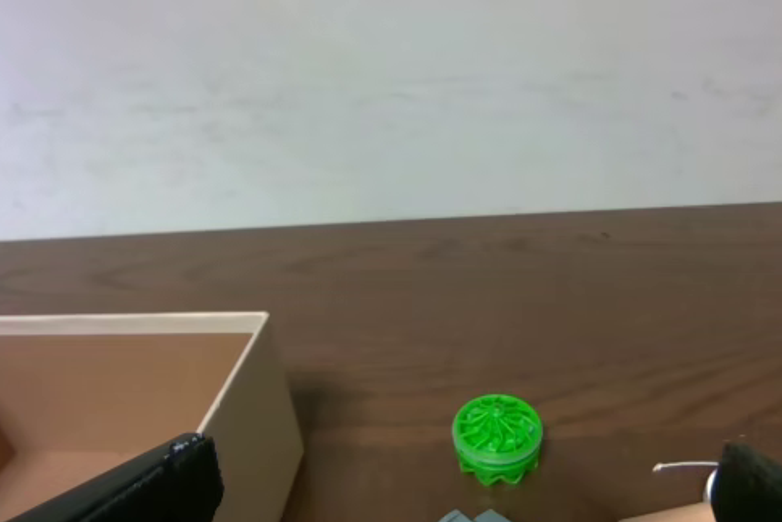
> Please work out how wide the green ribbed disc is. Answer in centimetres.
4.7 cm
